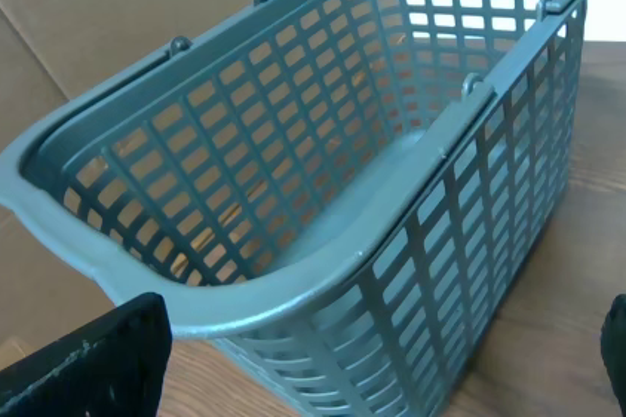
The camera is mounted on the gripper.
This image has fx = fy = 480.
Relative to the gripper, the grey basket at [275, 284] is on the left.
The approach-axis offset between the TCP and the grey basket at [275, 284] is 64 millimetres.
